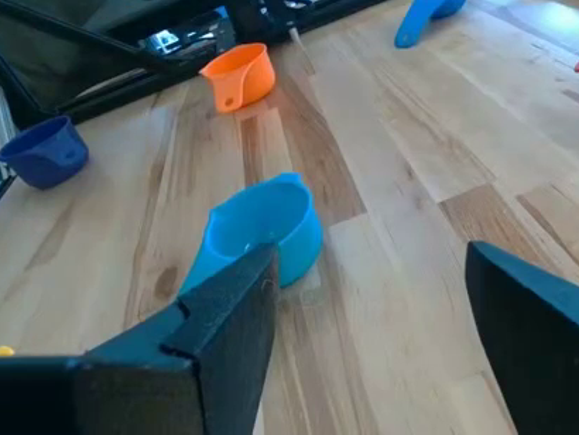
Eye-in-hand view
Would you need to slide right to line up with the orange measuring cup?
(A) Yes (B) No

B

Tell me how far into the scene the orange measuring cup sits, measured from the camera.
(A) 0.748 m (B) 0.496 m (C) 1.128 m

B

